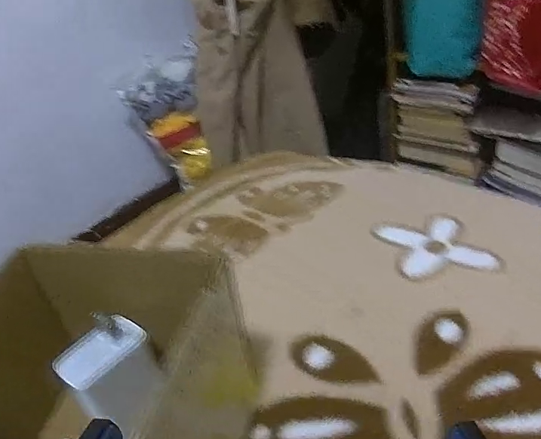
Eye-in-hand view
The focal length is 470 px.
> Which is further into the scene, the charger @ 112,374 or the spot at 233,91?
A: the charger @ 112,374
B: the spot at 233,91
B
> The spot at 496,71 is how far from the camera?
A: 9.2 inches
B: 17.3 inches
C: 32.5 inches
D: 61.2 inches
C
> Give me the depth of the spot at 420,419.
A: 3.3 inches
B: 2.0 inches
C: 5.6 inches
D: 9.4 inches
D
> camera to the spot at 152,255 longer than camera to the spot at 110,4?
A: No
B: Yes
A
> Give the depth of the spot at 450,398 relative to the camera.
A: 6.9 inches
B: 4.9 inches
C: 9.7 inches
C
